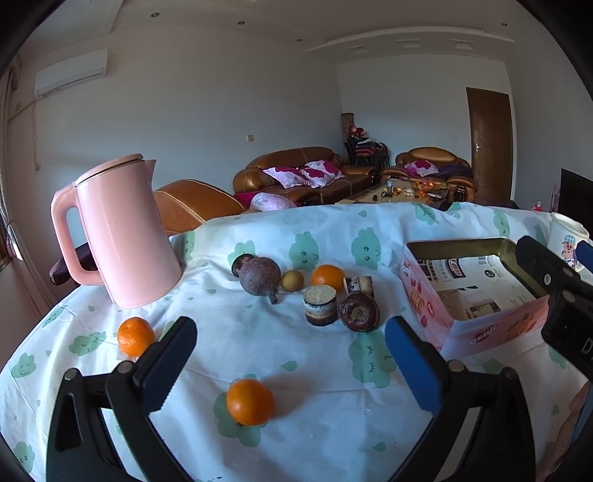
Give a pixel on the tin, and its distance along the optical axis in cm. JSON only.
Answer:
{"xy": [471, 326], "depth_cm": 13.2}

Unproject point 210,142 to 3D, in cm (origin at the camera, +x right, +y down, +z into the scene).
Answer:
(-90.4, -126.9, 225.8)

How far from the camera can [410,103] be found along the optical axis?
3.108 meters

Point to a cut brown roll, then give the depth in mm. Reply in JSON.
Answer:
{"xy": [321, 305], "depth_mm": 214}

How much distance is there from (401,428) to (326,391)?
6.8cm

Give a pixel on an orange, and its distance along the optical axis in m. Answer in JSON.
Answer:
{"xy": [250, 401], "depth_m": 0.129}

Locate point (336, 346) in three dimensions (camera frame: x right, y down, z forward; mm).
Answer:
(44, 87, 198)

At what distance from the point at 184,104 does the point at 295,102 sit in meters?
1.875

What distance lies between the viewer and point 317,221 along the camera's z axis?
13.75 inches

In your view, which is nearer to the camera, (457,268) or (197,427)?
(197,427)

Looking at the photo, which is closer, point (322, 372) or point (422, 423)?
point (422, 423)

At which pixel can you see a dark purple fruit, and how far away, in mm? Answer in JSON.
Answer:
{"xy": [259, 276], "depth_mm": 260}

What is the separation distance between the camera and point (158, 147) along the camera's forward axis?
183.1cm

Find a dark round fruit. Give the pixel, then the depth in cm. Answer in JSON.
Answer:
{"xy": [358, 312], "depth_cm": 20.5}

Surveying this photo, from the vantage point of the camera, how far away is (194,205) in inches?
44.00

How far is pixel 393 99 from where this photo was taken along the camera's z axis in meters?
3.283

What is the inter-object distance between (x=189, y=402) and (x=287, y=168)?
2697mm

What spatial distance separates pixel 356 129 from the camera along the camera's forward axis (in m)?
3.756

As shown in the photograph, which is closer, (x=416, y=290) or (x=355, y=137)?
(x=416, y=290)

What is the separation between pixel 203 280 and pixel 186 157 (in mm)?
2302

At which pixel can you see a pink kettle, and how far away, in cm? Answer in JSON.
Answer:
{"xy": [124, 230], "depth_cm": 25.3}

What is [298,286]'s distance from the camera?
27.8 centimetres

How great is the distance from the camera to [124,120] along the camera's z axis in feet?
4.809
